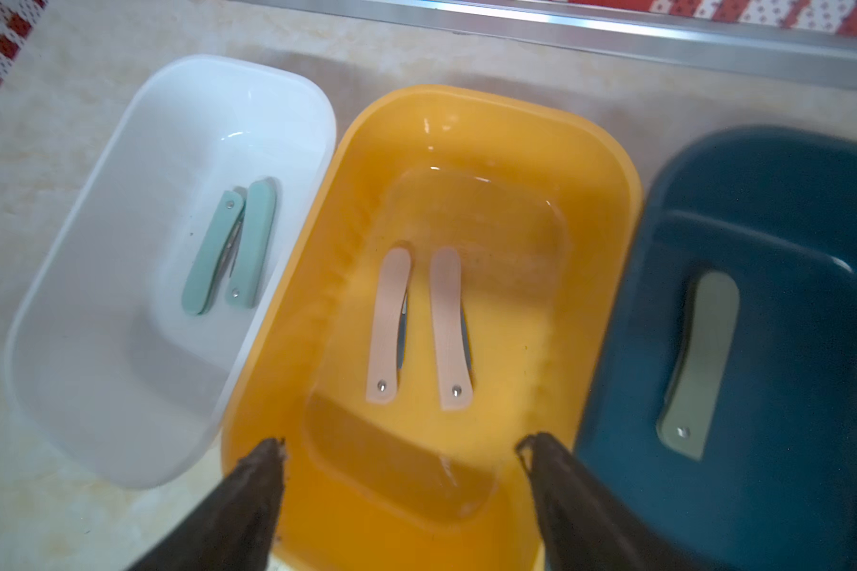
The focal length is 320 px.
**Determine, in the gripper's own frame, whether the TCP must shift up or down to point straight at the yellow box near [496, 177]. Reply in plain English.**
Shift up.

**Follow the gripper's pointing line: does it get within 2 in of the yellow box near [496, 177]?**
No.

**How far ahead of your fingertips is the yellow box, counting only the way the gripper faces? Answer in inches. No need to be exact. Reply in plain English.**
Looks like 7 in.

